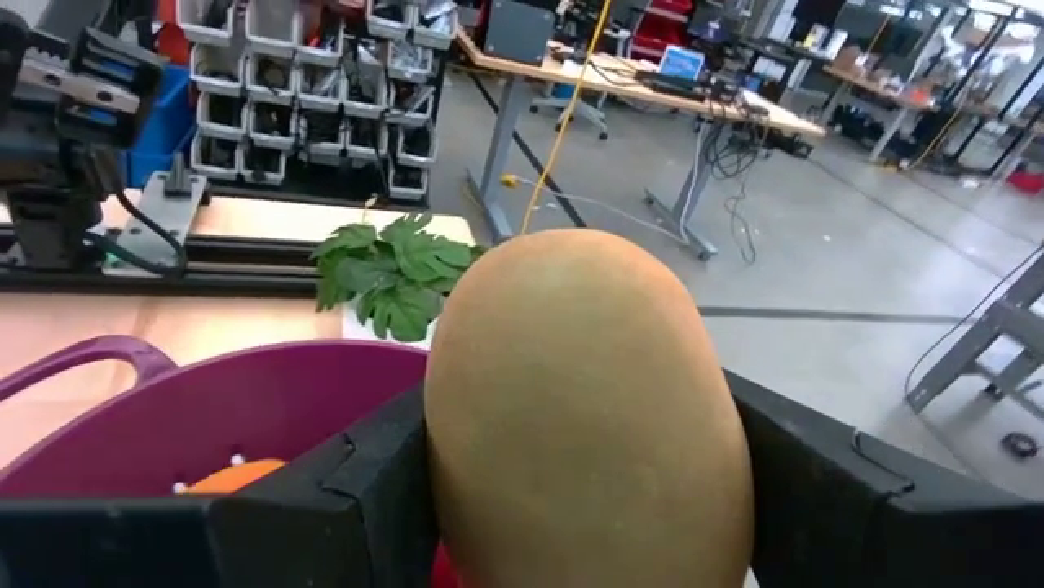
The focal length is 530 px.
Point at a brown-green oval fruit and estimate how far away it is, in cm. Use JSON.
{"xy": [589, 448], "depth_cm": 7.2}
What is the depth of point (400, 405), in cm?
8.5
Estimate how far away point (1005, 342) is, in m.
2.175
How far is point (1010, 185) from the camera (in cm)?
567.1
